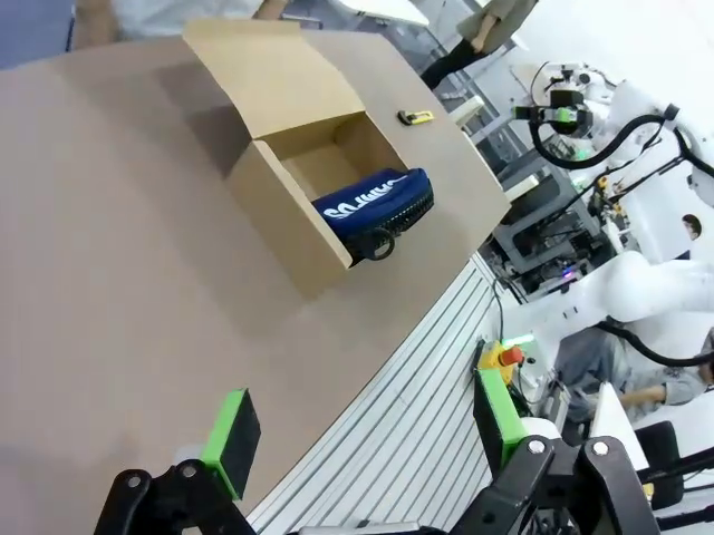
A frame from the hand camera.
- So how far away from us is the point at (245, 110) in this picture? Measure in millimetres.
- The depth is 425 millimetres.
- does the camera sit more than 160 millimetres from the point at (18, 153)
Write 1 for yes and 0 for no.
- 1
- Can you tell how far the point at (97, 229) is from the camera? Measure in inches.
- Maybe 13.9 inches.
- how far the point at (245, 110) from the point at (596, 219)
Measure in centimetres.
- Around 233.4 centimetres, point to point.
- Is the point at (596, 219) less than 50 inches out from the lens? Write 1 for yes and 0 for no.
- 0
